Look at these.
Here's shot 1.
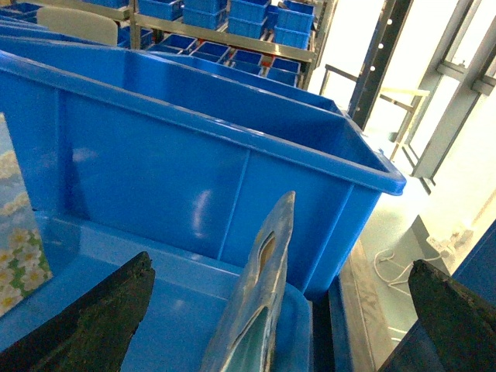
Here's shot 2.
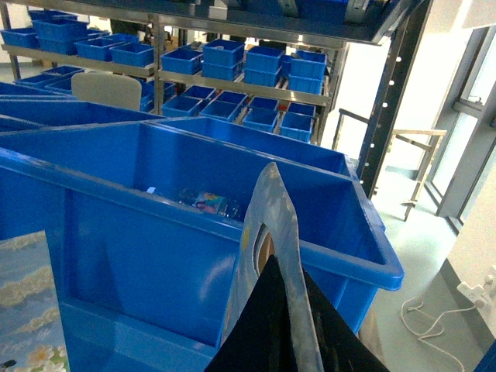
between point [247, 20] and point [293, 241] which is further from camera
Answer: point [247, 20]
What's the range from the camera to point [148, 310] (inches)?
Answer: 13.7 inches
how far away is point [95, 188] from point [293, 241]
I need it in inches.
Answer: 10.7 inches
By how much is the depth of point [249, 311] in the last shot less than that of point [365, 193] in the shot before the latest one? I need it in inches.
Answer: 8.4 inches
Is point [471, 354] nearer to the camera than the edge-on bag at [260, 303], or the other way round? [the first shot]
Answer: point [471, 354]
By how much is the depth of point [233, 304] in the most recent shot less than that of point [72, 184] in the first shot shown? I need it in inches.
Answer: 7.4 inches
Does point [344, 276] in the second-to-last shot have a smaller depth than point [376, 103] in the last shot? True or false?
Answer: true
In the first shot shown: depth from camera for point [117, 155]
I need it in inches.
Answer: 12.3 inches
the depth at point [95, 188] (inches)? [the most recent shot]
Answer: 11.8 inches
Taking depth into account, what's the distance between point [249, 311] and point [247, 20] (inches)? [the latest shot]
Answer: 34.1 inches
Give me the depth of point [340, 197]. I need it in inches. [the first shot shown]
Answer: 11.4 inches
